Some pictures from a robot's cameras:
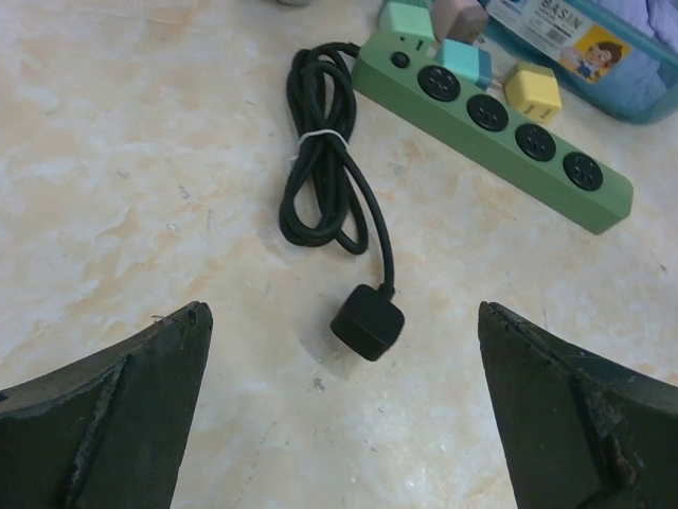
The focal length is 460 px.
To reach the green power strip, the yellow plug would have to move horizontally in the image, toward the left.
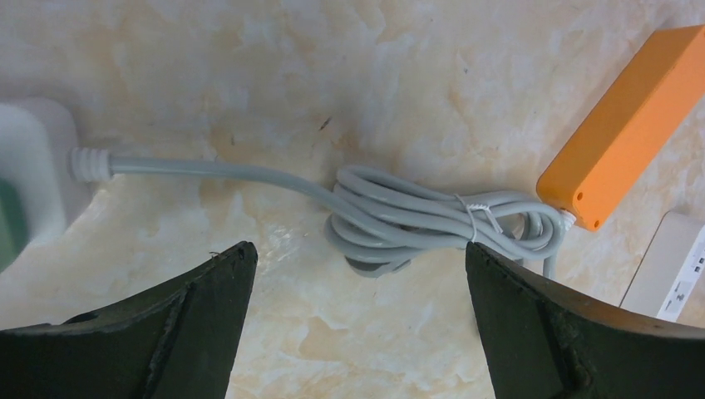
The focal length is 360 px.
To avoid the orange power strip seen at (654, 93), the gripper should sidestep left.
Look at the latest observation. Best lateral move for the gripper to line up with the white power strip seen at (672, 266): right.
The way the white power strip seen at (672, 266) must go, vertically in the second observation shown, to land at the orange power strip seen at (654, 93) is up.
